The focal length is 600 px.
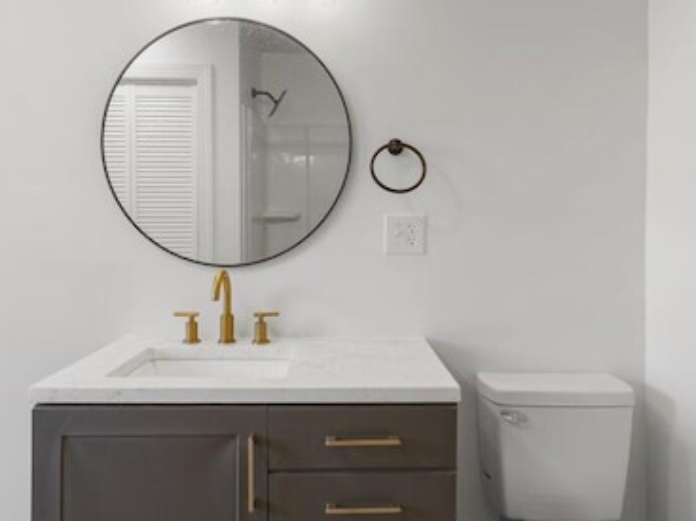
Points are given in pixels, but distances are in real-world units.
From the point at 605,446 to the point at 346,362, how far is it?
0.75 m

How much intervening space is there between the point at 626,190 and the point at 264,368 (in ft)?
3.98

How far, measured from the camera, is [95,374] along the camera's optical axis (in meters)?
1.38

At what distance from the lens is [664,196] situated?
1.74 m

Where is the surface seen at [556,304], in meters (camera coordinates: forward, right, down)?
(1.86, 0.64, 0.13)

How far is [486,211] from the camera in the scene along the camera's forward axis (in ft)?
6.00

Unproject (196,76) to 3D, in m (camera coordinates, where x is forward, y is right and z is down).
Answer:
(1.77, -0.45, -0.55)

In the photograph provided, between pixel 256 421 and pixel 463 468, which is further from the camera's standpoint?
pixel 463 468

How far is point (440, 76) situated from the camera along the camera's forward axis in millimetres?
1796

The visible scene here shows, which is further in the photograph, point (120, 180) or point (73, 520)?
point (120, 180)

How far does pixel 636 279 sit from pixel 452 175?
0.66m

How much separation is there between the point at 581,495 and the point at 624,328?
52 centimetres

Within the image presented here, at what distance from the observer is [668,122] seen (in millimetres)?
1710

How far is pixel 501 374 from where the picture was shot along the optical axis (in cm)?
183

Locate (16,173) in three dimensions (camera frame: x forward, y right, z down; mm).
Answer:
(1781, -989, -263)

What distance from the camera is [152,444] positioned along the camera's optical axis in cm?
127

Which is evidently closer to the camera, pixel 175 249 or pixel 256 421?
pixel 256 421

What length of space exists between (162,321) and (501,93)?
1239 millimetres

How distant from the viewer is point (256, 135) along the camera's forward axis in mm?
1779

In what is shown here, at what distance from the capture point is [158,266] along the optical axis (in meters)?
1.82

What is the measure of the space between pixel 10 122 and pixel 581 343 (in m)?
1.85
